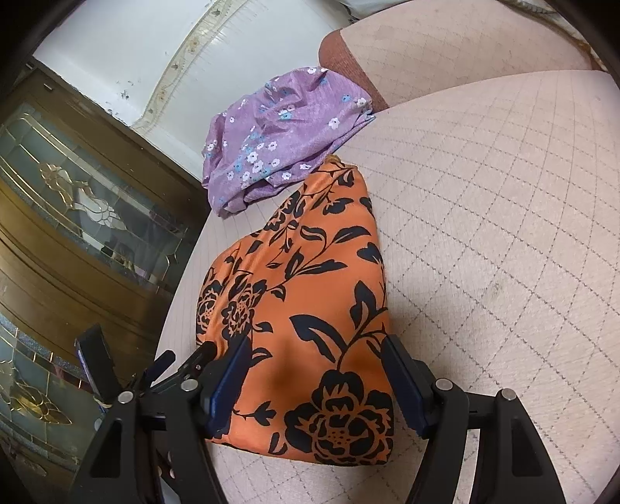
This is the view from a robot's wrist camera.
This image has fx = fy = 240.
[INFO] range to the surface at <301, 457>: 0.117 metres
[INFO] depth reading for the surface at <421, 386>: 0.071 metres
[INFO] the surface at <114, 242> depth: 0.693 metres
[INFO] dist the surface at <347, 399> to the surface at <358, 336>: 0.040 metres
[INFO] the surface at <353, 335> distance from the surface at <114, 242>: 1.001 metres
[INFO] line length the surface at <421, 386> to the surface at <301, 457>: 0.100 metres
[INFO] camera range to the surface at <353, 335>: 0.141 metres
